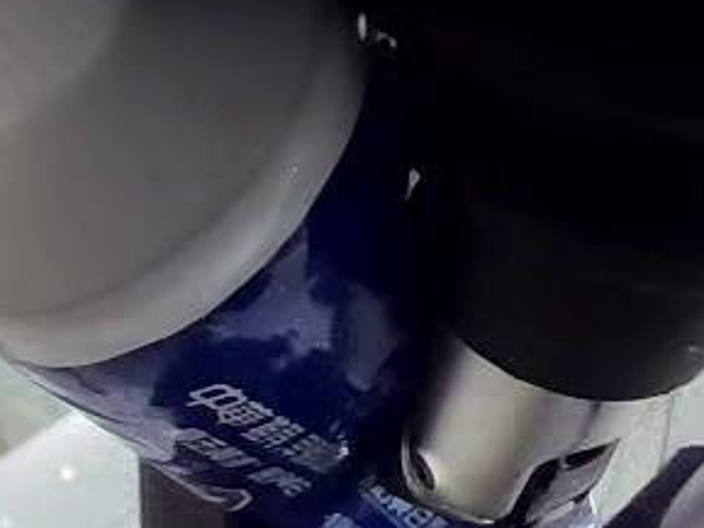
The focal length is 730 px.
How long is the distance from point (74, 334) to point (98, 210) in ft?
0.040

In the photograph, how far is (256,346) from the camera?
7.6 cm

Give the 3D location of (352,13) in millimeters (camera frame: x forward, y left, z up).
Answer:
(65, 0, 21)

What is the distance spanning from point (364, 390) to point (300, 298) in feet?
0.068

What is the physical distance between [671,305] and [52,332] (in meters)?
0.057

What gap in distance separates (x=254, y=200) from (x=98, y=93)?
0.052 feet

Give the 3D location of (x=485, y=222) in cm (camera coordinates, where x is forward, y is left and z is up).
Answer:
(7.3, -1.2, 0.4)

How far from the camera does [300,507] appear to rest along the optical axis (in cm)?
12.5

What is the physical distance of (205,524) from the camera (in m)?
0.154

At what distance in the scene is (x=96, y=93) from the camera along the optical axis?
0.059 metres

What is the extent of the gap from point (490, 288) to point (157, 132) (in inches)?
1.53

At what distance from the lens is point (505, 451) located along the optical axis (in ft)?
0.316

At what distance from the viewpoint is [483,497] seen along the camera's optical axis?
0.342 feet

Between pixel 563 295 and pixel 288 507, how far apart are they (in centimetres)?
6.9

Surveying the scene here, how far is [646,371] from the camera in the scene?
0.272 ft

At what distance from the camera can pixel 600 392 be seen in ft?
0.283

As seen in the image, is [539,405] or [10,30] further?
[539,405]

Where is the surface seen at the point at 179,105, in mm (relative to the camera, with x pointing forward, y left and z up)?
(59, 14, 13)

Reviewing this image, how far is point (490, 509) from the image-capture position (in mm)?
108
